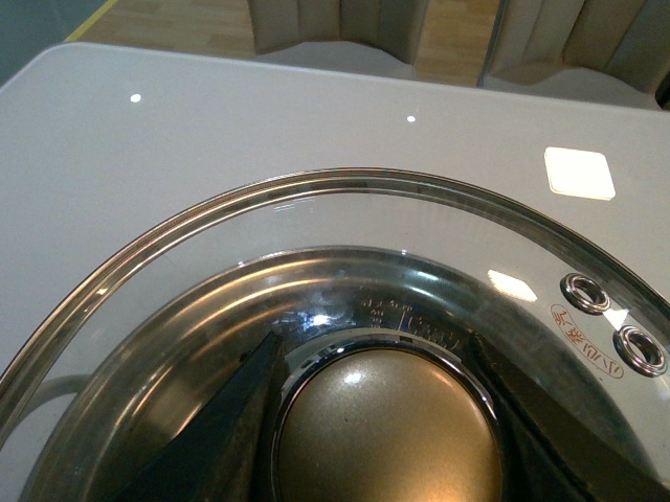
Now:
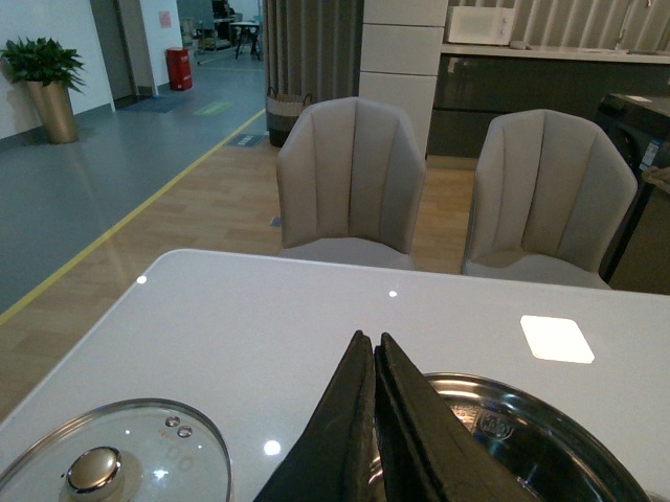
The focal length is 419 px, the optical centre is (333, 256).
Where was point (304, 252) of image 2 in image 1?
[280, 60]
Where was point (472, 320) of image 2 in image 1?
[459, 152]
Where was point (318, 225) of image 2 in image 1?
[301, 25]
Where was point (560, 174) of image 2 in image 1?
out of view
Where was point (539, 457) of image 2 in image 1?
hidden
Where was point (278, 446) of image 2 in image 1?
hidden
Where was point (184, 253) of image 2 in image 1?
[76, 50]
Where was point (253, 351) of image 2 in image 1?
[140, 191]
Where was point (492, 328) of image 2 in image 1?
[485, 165]
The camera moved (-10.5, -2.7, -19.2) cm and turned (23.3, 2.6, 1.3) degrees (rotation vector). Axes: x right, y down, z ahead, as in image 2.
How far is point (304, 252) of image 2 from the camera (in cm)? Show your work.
Same point in image 1: (280, 60)
Lens distortion: small
Corrected for the turn = (280, 60) rotated by (-23.3, -2.6, -1.3) degrees = (264, 244)
Disparity in x = 264 − 304 = -40 px
Pixels from centre = 264 − 333 = -69 px
Depth = (focal length × move right − pixels from centre × move ahead) / disparity = (419 × (-10.5) − (-69) × (-19.2)) / (-40) = (-4399.5 − 1324.8) / (-40) = -5724.3 / (-40) = 143.1 cm
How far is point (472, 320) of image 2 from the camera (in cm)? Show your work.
Same point in image 1: (459, 152)
Lens distortion: small
Corrected for the turn = (459, 152) rotated by (-23.3, -2.6, -1.3) degrees = (436, 323)
Disparity in x = 436 − 472 = -36 px
Pixels from centre = 436 − 333 = 103 px
Depth = (focal length × move right − pixels from centre × move ahead) / disparity = (419 × (-10.5) − 103 × (-19.2)) / (-36) = (-4399.5 − (-1977.6)) / (-36) = -2421.9 / (-36) = 67.3 cm
